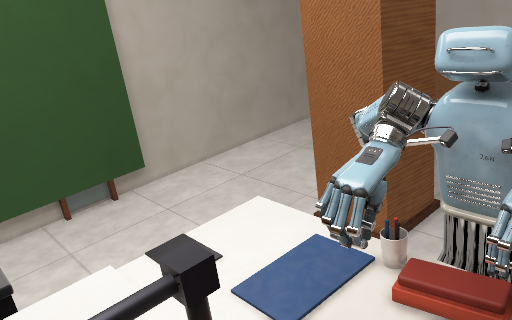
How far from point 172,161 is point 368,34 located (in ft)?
8.242

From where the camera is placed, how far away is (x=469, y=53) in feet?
3.428

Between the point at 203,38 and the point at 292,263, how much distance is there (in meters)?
3.340

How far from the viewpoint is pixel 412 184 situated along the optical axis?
272.5 cm

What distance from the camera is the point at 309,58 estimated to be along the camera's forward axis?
2630 millimetres

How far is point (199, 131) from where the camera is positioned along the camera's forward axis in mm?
4396

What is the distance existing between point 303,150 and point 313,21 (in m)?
1.995

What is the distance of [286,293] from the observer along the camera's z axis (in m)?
1.180

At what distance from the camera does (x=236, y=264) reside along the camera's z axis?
1361mm

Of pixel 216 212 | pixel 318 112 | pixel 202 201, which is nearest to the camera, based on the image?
pixel 318 112

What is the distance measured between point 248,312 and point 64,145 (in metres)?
2.798

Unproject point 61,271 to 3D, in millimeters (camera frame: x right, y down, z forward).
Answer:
(-1281, 735, 2871)

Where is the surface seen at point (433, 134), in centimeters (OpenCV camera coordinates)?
(50.2, -7.2, 123.3)

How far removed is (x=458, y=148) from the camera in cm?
119.8

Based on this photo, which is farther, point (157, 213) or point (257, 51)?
point (257, 51)

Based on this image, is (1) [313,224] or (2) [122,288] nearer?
(2) [122,288]

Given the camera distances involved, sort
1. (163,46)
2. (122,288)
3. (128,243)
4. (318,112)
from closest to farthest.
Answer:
(122,288)
(318,112)
(128,243)
(163,46)

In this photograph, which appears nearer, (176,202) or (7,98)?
(7,98)

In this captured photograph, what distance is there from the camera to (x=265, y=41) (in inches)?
187.38

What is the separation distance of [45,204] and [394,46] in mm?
2813

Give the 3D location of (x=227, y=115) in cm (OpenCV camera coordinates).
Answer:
(-30.1, -46.9, 459.6)

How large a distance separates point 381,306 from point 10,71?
10.022 ft

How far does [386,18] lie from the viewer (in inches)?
87.58
